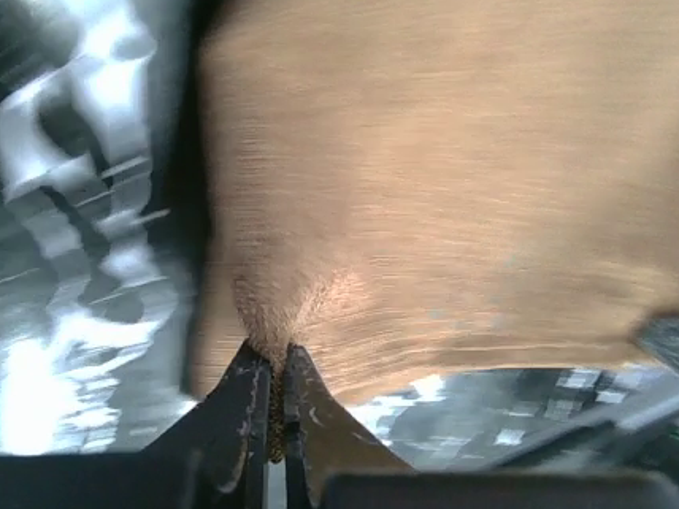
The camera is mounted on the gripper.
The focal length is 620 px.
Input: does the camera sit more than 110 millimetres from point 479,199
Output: yes
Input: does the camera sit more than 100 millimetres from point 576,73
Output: yes
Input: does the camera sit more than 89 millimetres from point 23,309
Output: yes
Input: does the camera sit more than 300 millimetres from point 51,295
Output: no
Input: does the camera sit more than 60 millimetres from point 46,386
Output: yes
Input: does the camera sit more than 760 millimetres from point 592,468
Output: no
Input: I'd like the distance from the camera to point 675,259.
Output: 282 millimetres
